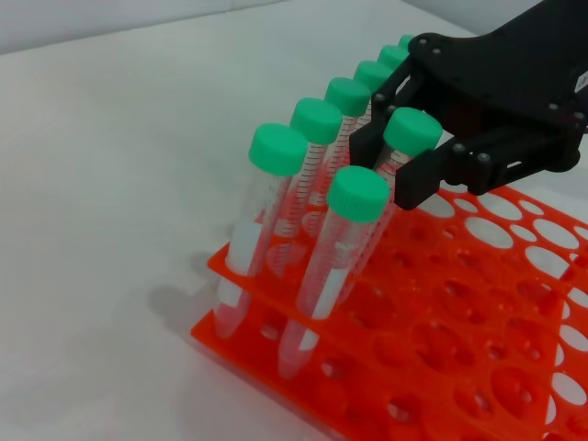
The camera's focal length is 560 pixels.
**Taking depth into account, what's the distance between point (518, 378) and point (148, 344)?**
16.7 cm

**Point (202, 202) and point (478, 30): how much farther off is the second one?**
52.7 cm

**Let me know the depth of point (373, 51).**
67.5 cm

**Distance from point (524, 91) to point (202, 202)?**
20.0 cm

**Depth of point (100, 298) from the viewer?**
27.4 cm

